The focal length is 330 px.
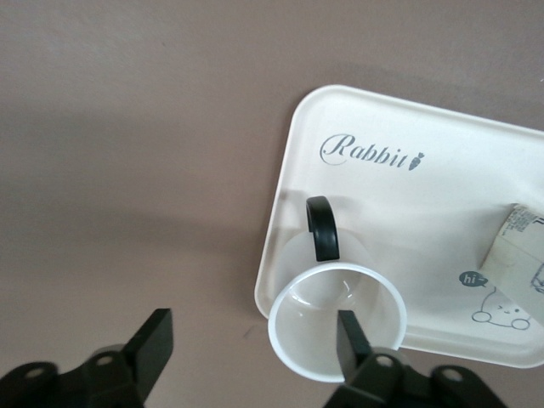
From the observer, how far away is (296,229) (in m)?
0.298

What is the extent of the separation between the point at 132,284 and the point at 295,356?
0.571 ft

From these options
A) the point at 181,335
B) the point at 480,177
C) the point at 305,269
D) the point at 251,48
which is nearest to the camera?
the point at 305,269

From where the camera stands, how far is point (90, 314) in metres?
0.326

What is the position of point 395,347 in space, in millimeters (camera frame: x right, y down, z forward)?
(85, 98, 230)

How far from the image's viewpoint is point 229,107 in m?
0.271

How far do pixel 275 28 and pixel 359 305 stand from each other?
242 millimetres

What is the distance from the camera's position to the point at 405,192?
0.946 ft

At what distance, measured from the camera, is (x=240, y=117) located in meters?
0.273

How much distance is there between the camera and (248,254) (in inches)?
12.11

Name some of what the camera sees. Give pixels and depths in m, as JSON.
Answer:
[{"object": "black handle", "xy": [321, 228], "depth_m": 0.223}]

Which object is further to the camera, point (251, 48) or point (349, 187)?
point (349, 187)

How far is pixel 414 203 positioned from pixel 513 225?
0.085 metres

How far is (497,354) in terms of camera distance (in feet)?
1.087

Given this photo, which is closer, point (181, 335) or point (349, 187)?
point (349, 187)

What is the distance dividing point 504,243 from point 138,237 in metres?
0.327

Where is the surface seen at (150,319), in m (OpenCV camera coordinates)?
(-0.054, 0.048, 0.142)

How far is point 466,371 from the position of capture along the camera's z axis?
0.100 meters
